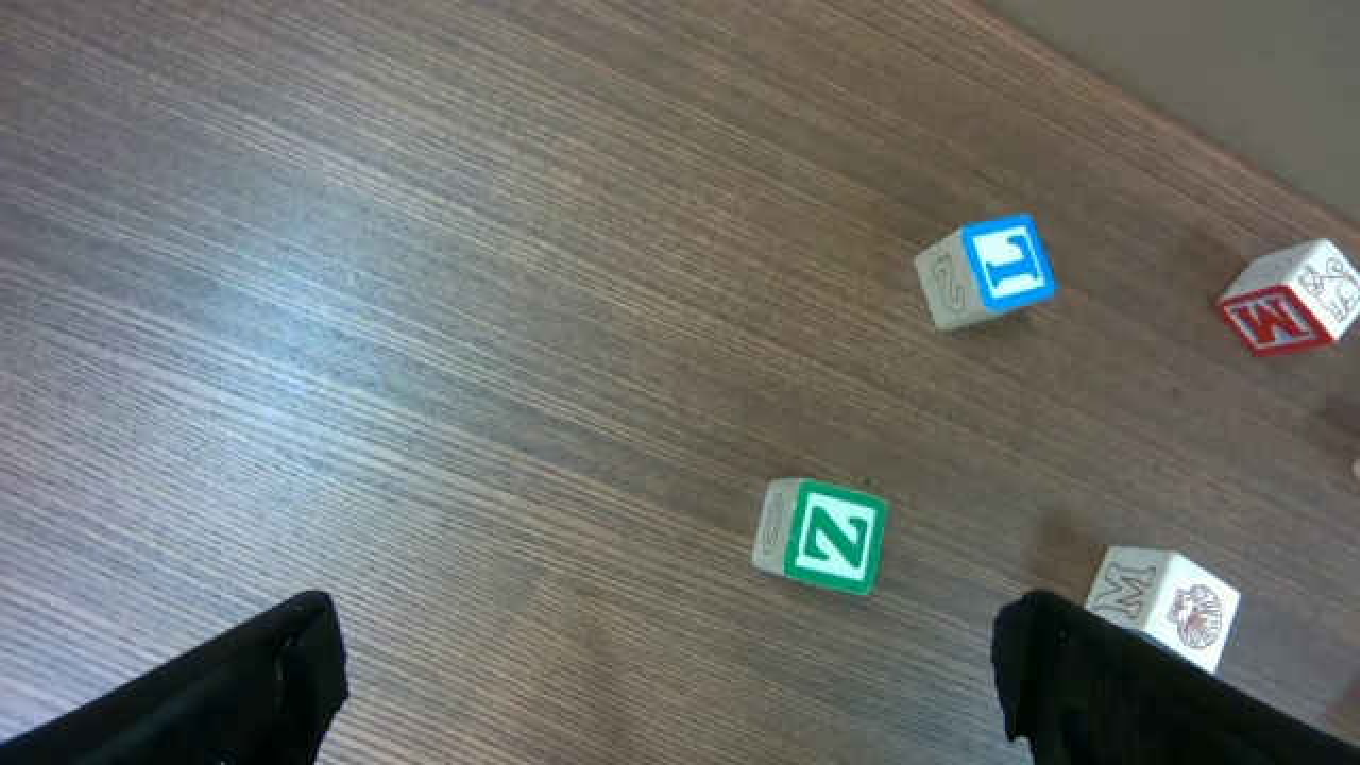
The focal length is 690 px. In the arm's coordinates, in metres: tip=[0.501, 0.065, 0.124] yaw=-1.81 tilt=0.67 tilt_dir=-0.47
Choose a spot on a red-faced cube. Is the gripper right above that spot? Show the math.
Red-faced cube: pixel (1286, 307)
Where the gripper would land: (603, 565)
Error right in the image ~ 0.261 m
Error up in the image ~ 0.098 m
Image right, in the arm's axes = (cos(yaw), sin(yaw)) = (cos(-1.81), sin(-1.81)) = (-0.237, -0.972)
Image up, in the arm's axes = (-sin(yaw), cos(yaw)) = (0.972, -0.237)
Move = error right * image right + error up * image up = 0.261 * (-0.237, -0.972) + 0.098 * (0.972, -0.237) = (0.033, -0.277) m
Goal = tip + move = (0.501, 0.065) + (0.033, -0.277) = (0.534, -0.212) m
Distance to move = sqrt(0.033**2 + (-0.277)**2) = 0.279 m
Lined up (within 0.02 m)? 0.279 >= 0.02, so no
